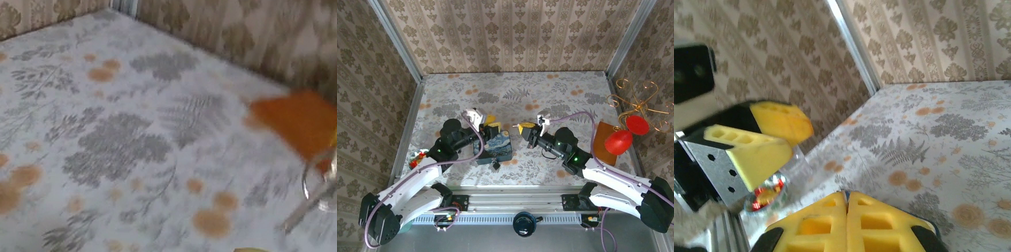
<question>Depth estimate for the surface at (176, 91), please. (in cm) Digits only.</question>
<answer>67.8</answer>
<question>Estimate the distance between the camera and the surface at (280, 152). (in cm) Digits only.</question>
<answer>60.1</answer>
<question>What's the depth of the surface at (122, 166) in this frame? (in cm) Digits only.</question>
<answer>52.0</answer>
